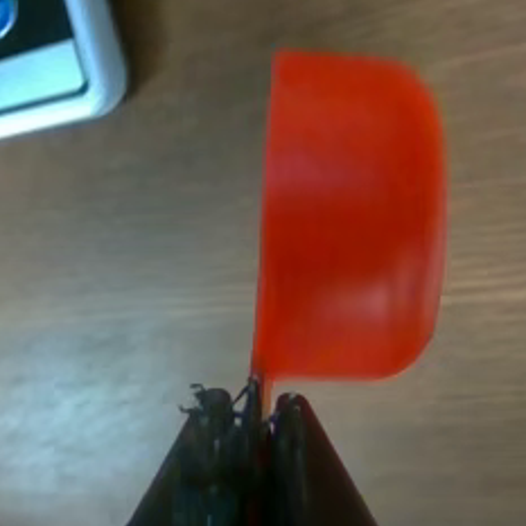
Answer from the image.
<question>How long is the scoop at (x=353, y=193) in reality in mm? No need to be exact.</question>
<answer>approx. 51mm</answer>
<question>width check, the scoop at (x=353, y=193) vs 40mm: is it wider</question>
<answer>nope</answer>
<question>i need the depth for the scoop at (x=353, y=193)
Measure in mm. No need to be exact.</question>
<answer>approx. 107mm</answer>
